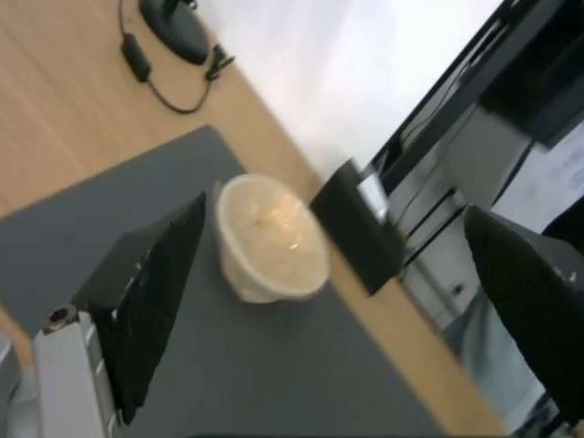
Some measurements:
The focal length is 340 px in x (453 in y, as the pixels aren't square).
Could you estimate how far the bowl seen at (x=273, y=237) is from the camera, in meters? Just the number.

0.513

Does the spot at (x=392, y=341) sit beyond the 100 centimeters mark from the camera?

No

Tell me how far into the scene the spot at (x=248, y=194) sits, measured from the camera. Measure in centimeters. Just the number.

47.9

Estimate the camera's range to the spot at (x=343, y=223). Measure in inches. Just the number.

27.4

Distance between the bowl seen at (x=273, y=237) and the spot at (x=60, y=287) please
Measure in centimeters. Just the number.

27.4

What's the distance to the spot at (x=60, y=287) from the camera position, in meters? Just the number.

0.305

